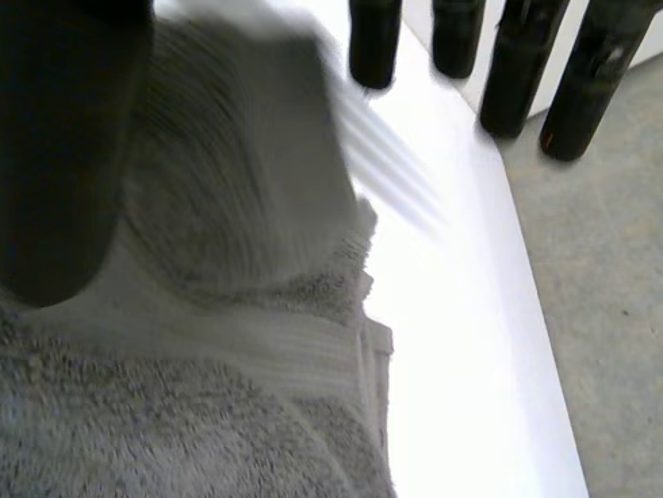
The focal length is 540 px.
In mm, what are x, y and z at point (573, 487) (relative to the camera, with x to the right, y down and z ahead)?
(258, 255, 553)

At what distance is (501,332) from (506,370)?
1.73 inches

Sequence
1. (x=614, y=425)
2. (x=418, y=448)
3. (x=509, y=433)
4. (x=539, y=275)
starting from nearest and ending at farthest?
(x=418, y=448)
(x=509, y=433)
(x=614, y=425)
(x=539, y=275)

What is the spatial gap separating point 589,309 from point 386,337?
18.18 inches

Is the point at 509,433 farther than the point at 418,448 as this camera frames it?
Yes

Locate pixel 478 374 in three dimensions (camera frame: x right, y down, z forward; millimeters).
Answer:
(125, 107, 449)

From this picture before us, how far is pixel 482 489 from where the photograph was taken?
1.253 ft

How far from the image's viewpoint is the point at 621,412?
1.983 ft

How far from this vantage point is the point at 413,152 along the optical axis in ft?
1.678

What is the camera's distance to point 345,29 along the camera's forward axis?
47.9cm

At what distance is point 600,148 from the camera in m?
0.759

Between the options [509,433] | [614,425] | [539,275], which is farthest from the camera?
[539,275]

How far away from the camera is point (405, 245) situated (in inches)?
16.56

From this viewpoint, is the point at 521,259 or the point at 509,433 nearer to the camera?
the point at 509,433

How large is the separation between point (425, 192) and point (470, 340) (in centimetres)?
14.1

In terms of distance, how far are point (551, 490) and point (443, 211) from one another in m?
0.286

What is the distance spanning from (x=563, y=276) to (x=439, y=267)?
0.343 m

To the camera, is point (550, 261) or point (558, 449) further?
point (550, 261)

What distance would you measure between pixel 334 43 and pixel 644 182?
495mm

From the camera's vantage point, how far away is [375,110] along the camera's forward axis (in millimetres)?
469

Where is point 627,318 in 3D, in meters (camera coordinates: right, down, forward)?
(0.368, 0.087, 0.642)

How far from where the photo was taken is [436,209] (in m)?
0.505

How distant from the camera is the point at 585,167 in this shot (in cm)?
76.4
